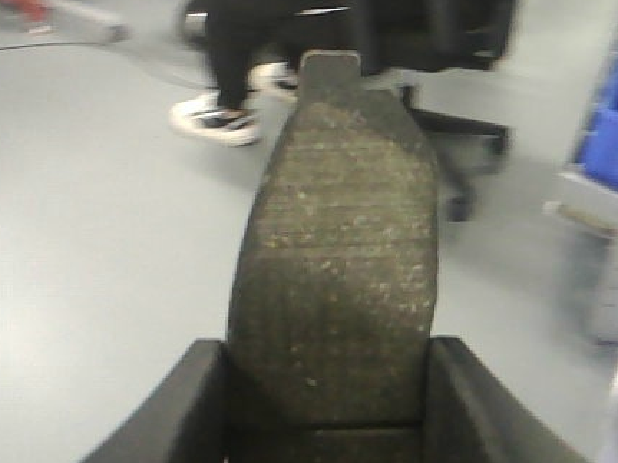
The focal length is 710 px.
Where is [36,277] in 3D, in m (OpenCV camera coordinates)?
(-0.621, 0.104, 1.641)

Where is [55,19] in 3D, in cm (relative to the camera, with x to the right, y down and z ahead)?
(-96.5, -81.0, 270.5)

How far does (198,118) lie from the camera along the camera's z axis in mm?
2100

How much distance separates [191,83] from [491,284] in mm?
1271

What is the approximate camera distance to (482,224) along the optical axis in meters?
1.785

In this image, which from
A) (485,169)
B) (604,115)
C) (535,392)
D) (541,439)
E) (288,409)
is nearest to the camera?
(541,439)

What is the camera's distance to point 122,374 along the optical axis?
1.428 metres

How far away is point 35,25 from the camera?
2665mm

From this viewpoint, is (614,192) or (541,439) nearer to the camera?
(541,439)

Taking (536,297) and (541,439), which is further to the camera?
(536,297)

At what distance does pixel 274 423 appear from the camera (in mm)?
112

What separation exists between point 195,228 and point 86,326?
0.379 meters

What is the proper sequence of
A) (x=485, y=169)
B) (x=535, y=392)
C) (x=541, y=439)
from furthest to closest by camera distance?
(x=485, y=169) → (x=535, y=392) → (x=541, y=439)

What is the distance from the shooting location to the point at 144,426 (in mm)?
91

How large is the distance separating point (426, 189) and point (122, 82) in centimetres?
239.3

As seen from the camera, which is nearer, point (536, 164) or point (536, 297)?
point (536, 297)

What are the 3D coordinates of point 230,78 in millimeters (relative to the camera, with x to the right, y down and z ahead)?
(-216, -421, 1925)

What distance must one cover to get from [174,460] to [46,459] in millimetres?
1331

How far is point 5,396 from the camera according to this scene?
1.383 metres

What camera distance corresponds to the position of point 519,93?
2332 mm

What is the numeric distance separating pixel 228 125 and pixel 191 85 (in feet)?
1.237

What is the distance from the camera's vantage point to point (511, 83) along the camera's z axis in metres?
2.390

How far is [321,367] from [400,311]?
0.015 meters
